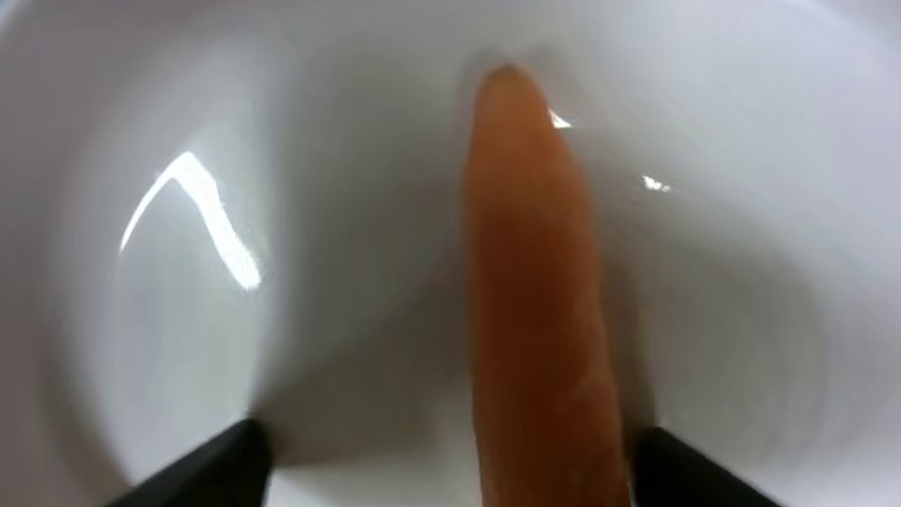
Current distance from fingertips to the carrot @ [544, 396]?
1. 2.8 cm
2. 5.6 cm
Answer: 1
